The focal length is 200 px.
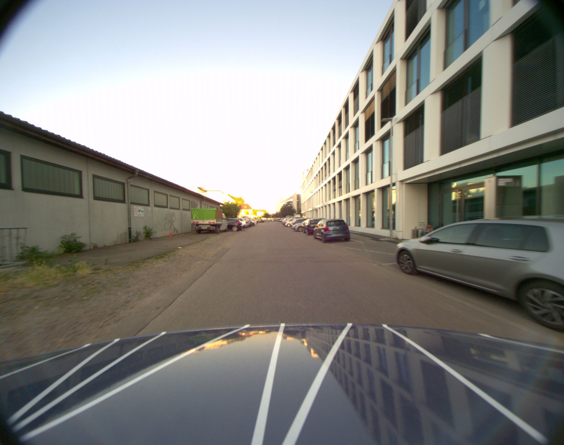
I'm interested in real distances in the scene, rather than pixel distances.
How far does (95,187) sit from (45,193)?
196 cm

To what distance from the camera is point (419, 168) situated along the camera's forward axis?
955cm

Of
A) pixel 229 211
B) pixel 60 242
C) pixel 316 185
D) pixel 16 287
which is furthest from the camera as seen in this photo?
pixel 316 185

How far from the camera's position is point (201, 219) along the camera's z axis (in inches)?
638

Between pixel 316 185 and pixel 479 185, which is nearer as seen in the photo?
pixel 479 185

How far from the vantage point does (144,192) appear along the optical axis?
460 inches

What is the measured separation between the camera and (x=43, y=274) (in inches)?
166

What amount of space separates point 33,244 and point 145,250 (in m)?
3.20

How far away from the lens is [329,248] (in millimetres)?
10357

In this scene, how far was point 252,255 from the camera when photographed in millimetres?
8757

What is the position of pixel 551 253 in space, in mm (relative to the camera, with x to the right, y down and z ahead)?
(3580, 384, 2646)

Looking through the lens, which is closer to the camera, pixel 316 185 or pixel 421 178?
pixel 421 178

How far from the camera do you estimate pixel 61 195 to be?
674 centimetres

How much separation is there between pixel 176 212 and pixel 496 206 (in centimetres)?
1784

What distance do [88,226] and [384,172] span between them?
53.6ft

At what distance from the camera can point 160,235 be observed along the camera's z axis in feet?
43.3

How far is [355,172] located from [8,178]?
801 inches

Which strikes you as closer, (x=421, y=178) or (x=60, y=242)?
(x=60, y=242)

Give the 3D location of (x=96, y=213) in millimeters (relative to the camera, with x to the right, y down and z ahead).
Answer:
(-7688, -478, 8153)

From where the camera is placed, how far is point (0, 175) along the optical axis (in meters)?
5.22

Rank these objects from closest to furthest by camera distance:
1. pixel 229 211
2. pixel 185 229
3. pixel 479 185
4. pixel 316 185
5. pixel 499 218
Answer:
pixel 499 218, pixel 479 185, pixel 185 229, pixel 229 211, pixel 316 185

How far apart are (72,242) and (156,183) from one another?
6660 millimetres

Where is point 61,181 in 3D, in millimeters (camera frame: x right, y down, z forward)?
(-7643, -1496, 6816)
